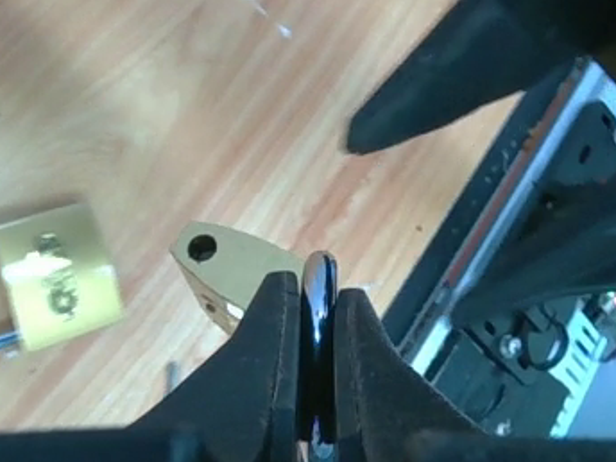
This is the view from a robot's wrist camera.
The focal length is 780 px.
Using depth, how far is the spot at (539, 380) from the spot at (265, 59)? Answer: Best guess: 10.5 in.
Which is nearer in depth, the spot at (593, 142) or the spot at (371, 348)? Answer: The spot at (371, 348), I think.
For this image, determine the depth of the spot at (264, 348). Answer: It's 4.1 in away.
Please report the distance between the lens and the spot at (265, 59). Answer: 16.1 in.
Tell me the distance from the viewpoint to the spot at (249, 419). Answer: That's 3.2 in.
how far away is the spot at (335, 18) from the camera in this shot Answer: 17.0 in, roughly.
